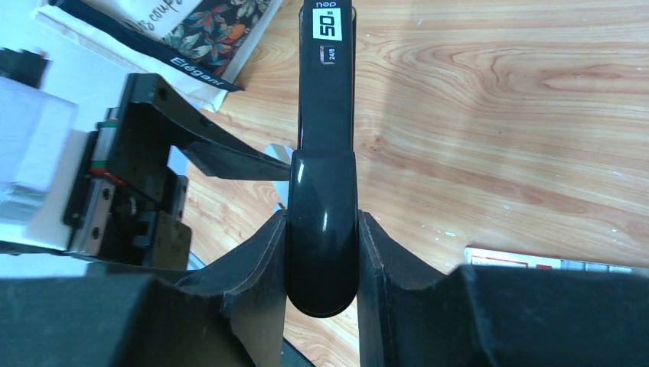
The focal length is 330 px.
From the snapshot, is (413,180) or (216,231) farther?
(216,231)

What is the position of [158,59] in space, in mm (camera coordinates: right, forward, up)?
(-224, 449, 169)

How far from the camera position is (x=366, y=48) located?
385 mm

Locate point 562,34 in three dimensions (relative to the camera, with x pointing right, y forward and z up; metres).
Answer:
(0.192, 0.258, 0.117)

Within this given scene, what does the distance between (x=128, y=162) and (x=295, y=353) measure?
0.341 metres

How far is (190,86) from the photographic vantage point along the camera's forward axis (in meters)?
0.528

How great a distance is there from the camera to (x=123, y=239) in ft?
0.598

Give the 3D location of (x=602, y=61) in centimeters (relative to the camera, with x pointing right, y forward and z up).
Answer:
(20.9, 24.1, 8.9)

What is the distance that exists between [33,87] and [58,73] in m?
0.528

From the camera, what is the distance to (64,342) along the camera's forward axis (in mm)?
30

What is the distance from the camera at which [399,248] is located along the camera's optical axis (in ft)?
0.323

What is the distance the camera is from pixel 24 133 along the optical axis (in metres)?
0.106

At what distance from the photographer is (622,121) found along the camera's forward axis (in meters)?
0.231

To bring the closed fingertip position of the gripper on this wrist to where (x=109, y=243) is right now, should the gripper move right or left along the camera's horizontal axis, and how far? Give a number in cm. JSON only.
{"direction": "left", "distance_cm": 10.5}

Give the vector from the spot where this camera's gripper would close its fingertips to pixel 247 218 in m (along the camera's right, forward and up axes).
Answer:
(-0.108, 0.358, -0.039)

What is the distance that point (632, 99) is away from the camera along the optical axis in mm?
228

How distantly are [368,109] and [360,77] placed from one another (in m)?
0.043

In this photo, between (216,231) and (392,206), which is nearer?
(392,206)

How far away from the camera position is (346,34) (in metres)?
0.149

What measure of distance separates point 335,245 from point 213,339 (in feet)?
0.251

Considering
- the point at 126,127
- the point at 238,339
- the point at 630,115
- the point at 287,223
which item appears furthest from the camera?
the point at 630,115

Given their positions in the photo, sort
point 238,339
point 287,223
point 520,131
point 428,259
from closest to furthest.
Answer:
point 238,339 < point 287,223 < point 520,131 < point 428,259

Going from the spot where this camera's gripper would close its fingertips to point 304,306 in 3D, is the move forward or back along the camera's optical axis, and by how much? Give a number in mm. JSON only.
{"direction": "back", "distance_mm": 24}

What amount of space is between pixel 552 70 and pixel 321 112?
22.8 centimetres

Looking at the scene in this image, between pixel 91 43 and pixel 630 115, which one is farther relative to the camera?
pixel 91 43

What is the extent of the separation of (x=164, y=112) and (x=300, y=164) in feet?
0.313

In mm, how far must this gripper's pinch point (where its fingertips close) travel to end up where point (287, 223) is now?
20
